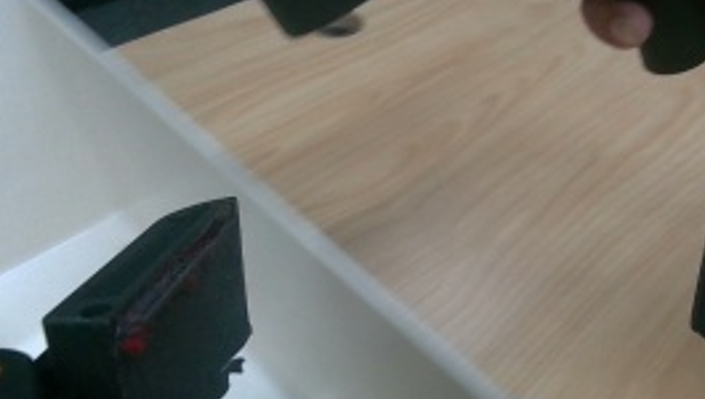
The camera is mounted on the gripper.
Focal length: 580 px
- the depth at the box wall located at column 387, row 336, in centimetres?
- 16.1 centimetres
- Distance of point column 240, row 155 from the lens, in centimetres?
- 40.3 centimetres
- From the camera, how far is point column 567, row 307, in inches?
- 12.1 inches
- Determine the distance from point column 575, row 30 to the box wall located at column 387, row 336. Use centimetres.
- 45.1 centimetres
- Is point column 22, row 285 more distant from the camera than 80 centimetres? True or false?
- False
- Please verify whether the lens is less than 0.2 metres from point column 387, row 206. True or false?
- False
